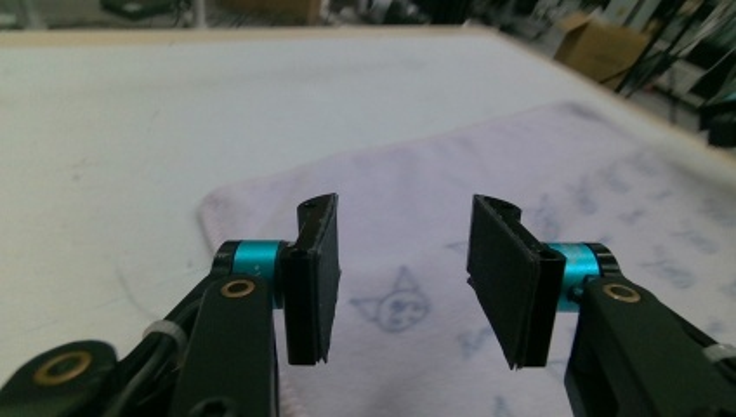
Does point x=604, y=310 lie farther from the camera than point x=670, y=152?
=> No
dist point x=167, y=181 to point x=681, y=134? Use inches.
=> About 18.6 inches
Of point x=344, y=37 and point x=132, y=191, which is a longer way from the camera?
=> Point x=344, y=37
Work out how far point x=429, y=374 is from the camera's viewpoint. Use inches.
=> About 5.4 inches
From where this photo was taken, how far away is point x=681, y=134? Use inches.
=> About 15.3 inches
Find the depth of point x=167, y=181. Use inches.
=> About 6.9 inches
